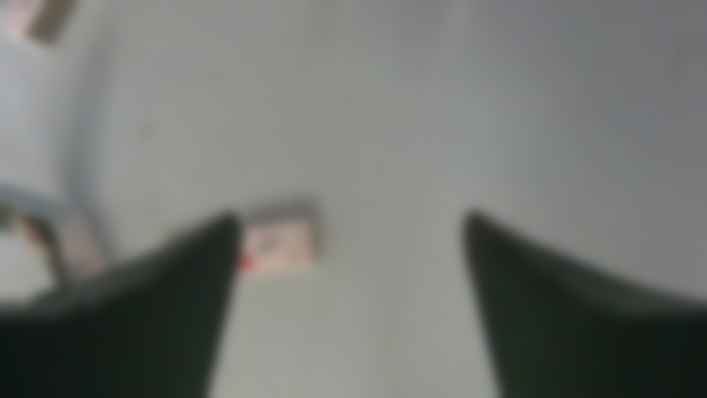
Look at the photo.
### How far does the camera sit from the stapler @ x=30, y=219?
0.29 meters

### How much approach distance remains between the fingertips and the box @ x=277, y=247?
0.05 meters

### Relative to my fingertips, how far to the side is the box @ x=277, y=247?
left: 0.05 meters

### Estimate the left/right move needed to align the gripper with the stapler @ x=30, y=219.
left: 0.23 meters

